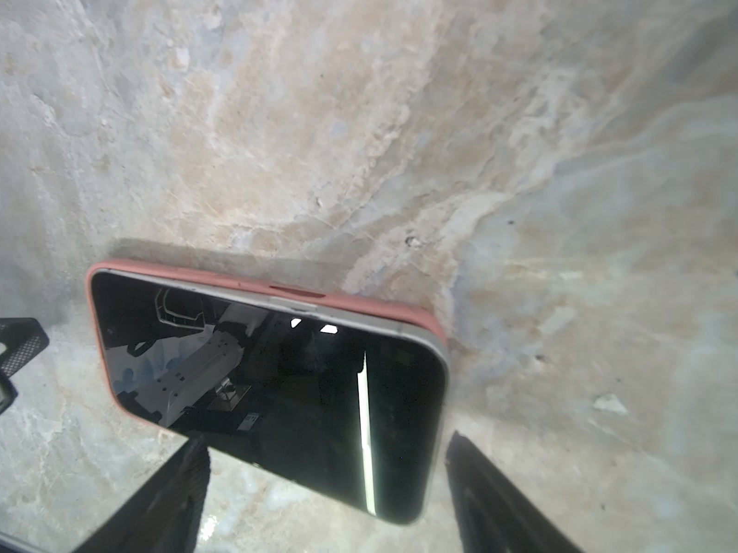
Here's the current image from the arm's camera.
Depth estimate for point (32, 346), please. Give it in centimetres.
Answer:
Its depth is about 15.3 centimetres.
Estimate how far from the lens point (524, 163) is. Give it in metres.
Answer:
Roughly 0.101 metres.
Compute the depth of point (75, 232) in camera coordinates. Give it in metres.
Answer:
I'd say 0.138 metres.
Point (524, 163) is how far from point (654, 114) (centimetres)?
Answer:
About 3.0 centimetres, straight-line.
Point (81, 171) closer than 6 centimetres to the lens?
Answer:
no
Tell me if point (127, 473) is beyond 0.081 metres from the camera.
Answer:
yes
